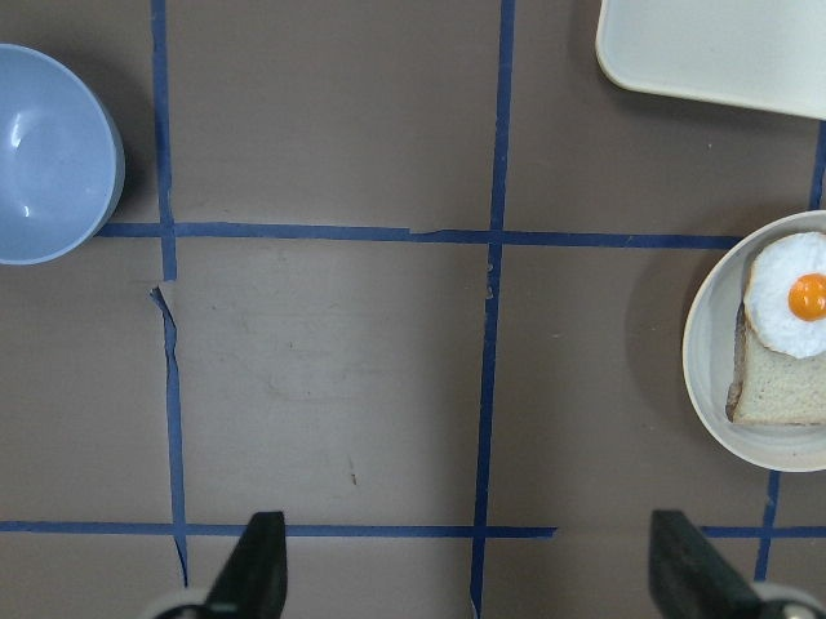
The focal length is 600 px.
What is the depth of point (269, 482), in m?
0.472
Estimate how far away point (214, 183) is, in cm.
43.1
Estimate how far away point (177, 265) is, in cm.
44.0
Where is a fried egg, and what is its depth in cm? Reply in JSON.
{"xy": [784, 299], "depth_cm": 43.3}
